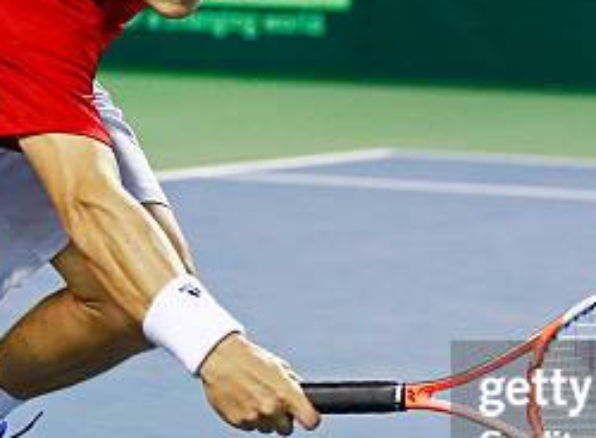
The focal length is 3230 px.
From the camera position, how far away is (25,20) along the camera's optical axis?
18.1 ft

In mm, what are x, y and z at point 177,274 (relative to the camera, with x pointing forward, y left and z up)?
(5220, 194, -90)

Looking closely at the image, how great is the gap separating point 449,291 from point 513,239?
4.57ft

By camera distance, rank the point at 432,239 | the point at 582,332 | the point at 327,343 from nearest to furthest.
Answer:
the point at 582,332, the point at 327,343, the point at 432,239

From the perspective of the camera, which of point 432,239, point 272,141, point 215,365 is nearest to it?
point 215,365

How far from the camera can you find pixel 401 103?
688 inches

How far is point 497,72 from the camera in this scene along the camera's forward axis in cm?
1812

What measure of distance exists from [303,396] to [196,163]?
9.64 meters

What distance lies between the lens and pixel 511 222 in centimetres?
1240

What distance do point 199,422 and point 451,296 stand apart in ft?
7.53

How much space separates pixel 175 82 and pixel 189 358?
13.4 meters

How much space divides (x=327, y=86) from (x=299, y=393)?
44.1 ft

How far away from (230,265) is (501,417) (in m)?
5.10

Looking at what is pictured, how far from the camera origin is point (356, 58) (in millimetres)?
18315

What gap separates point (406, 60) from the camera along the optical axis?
18282mm

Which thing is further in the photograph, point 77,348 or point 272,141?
point 272,141

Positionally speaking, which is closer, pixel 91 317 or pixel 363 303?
pixel 91 317

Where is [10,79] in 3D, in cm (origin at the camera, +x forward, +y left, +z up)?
(543, 48, 23)

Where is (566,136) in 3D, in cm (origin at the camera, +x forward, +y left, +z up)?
(1581, -131, 40)

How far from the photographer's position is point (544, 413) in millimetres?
5722

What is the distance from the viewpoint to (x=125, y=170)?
6292 mm

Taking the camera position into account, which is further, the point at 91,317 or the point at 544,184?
the point at 544,184

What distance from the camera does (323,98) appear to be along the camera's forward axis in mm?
17628
